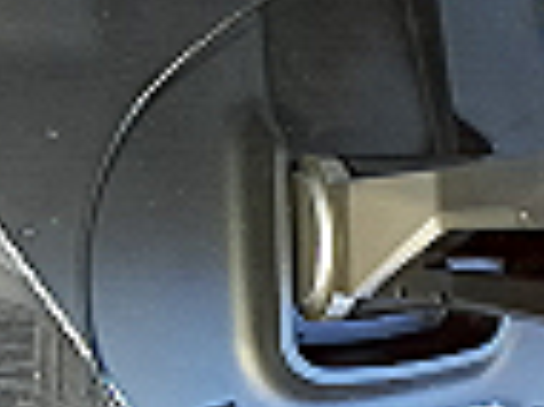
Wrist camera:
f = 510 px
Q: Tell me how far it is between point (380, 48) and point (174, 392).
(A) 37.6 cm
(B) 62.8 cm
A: A
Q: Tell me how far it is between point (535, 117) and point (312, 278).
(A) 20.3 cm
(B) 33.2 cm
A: B
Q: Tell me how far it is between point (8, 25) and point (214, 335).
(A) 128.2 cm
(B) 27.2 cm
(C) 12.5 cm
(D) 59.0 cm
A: B
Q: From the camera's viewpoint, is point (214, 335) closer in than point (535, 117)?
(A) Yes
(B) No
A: A
